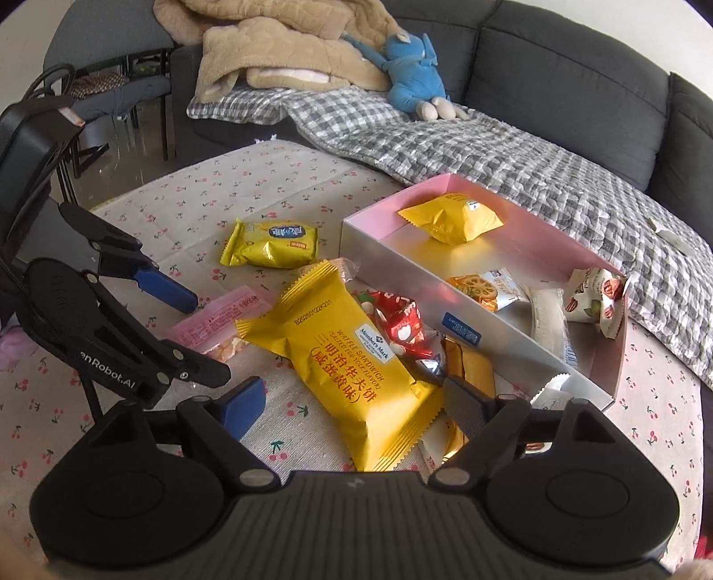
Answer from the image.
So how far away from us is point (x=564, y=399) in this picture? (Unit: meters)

0.166 meters

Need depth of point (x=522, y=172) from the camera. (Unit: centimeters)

39.5 centimeters

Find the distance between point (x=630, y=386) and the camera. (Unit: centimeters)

22.8 centimeters

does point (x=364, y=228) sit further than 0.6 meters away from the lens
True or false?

false

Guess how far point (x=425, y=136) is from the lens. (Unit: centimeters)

46.3 centimeters

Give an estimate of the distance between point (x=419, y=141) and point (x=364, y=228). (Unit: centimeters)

25.5 centimeters

